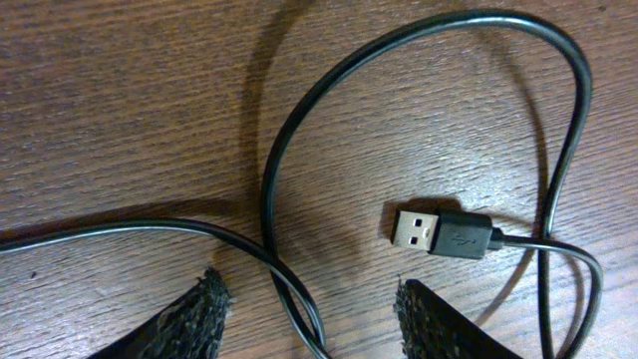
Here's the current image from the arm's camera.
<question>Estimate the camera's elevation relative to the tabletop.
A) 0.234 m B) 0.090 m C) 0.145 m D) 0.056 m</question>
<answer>B</answer>
